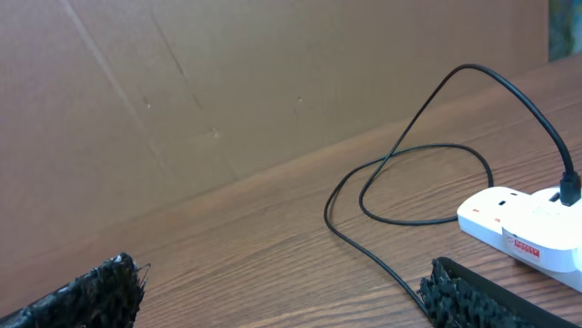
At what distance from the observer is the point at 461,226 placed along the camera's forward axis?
30.8 cm

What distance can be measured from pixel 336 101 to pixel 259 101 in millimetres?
155

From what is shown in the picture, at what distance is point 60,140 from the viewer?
636 millimetres

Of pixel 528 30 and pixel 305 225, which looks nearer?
pixel 305 225

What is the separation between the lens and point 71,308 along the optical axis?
65mm

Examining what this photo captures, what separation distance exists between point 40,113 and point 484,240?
0.803 metres

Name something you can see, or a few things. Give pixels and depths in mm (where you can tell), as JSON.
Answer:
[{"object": "cable", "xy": [391, 154]}, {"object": "brown cardboard wall", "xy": [227, 82], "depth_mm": 586}]

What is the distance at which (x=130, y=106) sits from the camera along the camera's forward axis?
606mm

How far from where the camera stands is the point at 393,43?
1.821 feet

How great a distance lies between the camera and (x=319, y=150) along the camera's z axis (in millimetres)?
633

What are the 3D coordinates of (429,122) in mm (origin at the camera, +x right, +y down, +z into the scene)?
(260, -74, 542)

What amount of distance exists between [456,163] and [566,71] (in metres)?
0.310

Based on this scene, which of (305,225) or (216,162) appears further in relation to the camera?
(216,162)

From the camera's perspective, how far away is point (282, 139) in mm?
631

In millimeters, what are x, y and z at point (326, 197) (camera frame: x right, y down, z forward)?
(59, 55, 468)

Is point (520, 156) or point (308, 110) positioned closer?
point (520, 156)

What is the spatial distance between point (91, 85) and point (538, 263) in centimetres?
73.2

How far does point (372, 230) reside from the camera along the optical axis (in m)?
0.362
